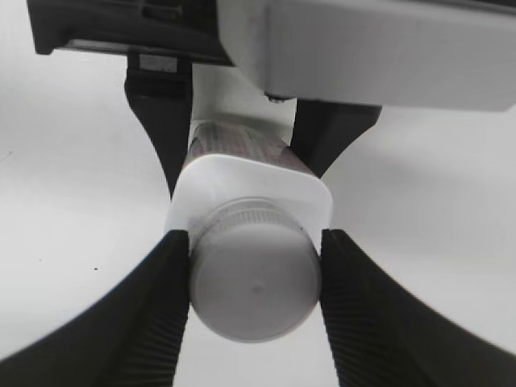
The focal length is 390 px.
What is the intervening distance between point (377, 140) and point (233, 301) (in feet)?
0.50

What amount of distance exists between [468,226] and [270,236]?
0.19 meters

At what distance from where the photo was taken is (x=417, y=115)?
22.6 cm

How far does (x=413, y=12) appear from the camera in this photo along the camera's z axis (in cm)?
6.4

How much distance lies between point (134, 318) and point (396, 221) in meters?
0.20

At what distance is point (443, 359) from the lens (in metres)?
0.06

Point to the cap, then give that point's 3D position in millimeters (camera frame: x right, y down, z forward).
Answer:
(254, 278), at (-1, 27, 107)

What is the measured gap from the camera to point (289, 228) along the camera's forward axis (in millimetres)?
107

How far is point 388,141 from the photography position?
22.9 cm

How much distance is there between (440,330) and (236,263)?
0.05 meters

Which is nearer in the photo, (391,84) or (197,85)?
(391,84)

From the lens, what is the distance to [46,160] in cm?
21.4

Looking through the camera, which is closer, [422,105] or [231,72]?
[422,105]

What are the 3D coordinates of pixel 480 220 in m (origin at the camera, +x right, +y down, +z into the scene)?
(0.137, 0.026, 0.248)

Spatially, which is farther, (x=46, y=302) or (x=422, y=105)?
(x=46, y=302)

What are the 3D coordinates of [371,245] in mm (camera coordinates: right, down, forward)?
(69, 41, 246)

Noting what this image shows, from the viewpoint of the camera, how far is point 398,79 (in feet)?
0.24

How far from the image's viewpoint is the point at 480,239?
251 millimetres

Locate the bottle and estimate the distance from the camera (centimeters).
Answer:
[234,173], 12.8 centimeters
